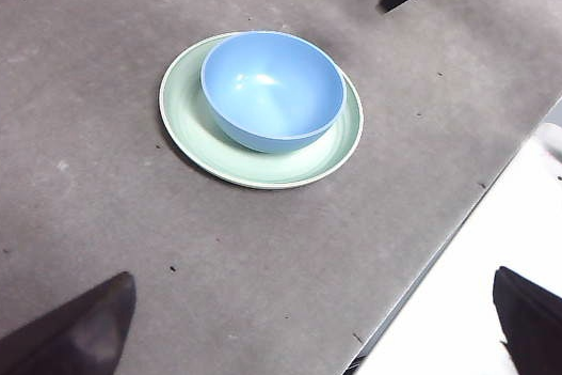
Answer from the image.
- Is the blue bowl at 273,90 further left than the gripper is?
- Yep
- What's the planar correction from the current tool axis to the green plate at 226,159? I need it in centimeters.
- Left by 8.4 centimeters, down by 8.1 centimeters
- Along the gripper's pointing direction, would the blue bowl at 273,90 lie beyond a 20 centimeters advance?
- Yep
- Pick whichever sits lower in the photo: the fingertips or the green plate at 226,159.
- The fingertips
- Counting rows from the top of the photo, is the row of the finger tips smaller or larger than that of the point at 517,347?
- Smaller
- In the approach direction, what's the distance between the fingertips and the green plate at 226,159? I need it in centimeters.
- 31.9 centimeters
